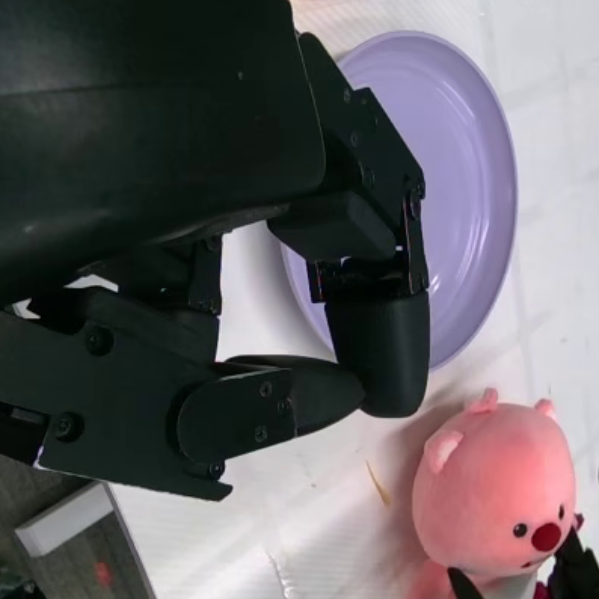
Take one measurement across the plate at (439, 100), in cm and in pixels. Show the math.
Real span ≈ 18.9 cm
Edges: (404, 31), (489, 311)
Span in the image = √((489 - 404)² + (311 - 31)²) = 293 px
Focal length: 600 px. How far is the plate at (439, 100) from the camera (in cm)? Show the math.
Distance from the camera = focal length × real span / span in the image = 600 × 18.9 / 293 = 38.7 cm
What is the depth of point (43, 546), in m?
0.93
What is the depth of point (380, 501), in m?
0.43
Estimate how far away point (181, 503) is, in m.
0.32
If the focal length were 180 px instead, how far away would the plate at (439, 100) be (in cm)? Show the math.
Distance from the camera = focal length × real span / span in the image = 180 × 18.9 / 293 = 11.6 cm
